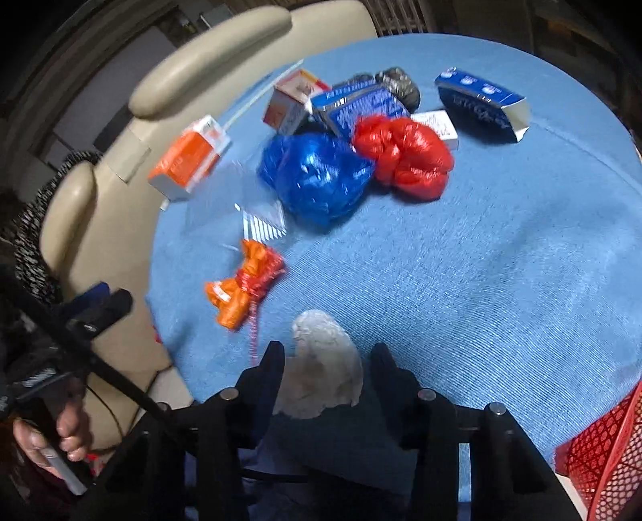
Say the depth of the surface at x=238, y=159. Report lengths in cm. About 28.2cm.
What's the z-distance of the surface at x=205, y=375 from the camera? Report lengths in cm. About 16.2cm from the camera.
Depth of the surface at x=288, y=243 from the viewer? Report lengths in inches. Close to 7.2in.
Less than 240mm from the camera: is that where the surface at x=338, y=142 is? Yes
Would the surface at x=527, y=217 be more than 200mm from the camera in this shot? No
